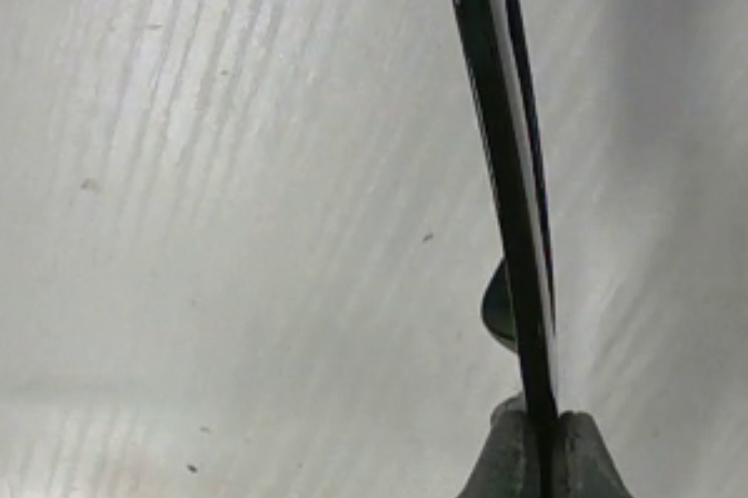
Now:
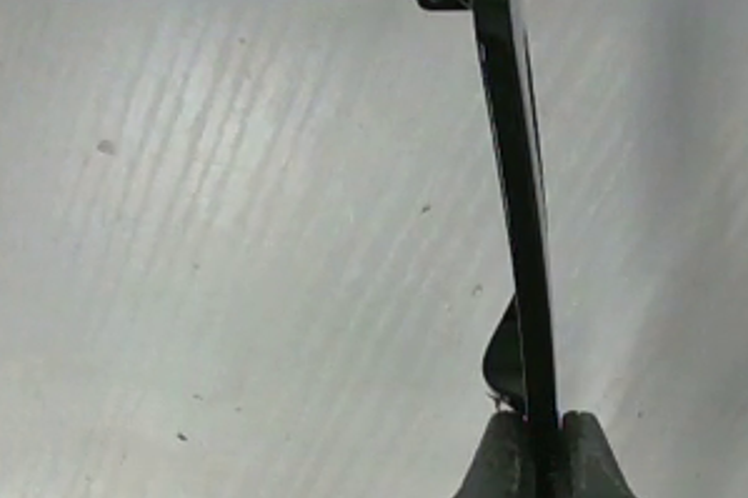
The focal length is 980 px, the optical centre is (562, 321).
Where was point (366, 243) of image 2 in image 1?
[366, 275]
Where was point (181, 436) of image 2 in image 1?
[191, 468]
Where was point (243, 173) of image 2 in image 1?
[234, 209]
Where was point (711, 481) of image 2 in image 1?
[729, 494]
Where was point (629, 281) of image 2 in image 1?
[639, 303]
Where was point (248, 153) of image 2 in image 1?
[238, 189]
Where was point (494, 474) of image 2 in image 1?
on the gripper
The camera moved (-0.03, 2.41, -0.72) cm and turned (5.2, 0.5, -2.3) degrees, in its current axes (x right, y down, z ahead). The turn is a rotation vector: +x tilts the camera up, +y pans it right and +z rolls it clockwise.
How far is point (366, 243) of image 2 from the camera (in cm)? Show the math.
Same point in image 1: (366, 275)
Lens distortion: small
With the camera's turn undone = (366, 275) rotated by (-5.2, -0.5, 2.3) degrees = (357, 356)
Shift in y = 356 - 243 = 113 px
Pixels from centre = 356 - 321 = 35 px
Depth = (focal length × move down - pixels from centre × move ahead) / shift = (980 × 2.41 - 35 × (-0.72)) / 113 = (2361.8 - (-25.2)) / 113 = 2387 / 113 = 21.1 cm
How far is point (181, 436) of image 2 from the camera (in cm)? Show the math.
Same point in image 1: (191, 468)
Lens distortion: small
With the camera's turn undone = (191, 468) rotated by (-5.2, -0.5, 2.3) degrees = (167, 545)
Shift in y = 545 - 436 = 109 px
Pixels from centre = 545 - 321 = 224 px
Depth = (focal length × move down - pixels from centre × move ahead) / shift = (980 × 2.41 - 224 × (-0.72)) / 109 = (2361.8 - (-161.28)) / 109 = 2523.08 / 109 = 23.1 cm
